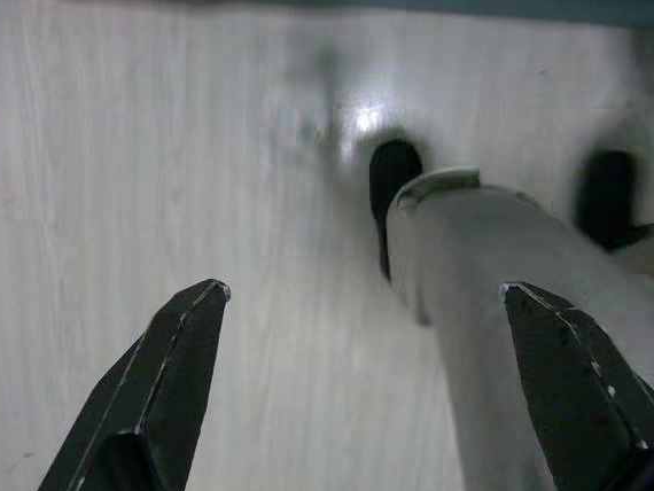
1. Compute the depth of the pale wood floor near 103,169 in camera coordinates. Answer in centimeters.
Depth: 62.3 centimeters.
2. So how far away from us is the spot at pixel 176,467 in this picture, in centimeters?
Maybe 7.9 centimeters.
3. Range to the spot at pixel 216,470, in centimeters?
Close to 73.5 centimeters.
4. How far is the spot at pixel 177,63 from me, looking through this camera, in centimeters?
About 56.1 centimeters from the camera.
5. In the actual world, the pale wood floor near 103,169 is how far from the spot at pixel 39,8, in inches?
Around 7.9 inches.
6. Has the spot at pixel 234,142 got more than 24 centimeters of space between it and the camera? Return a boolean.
True
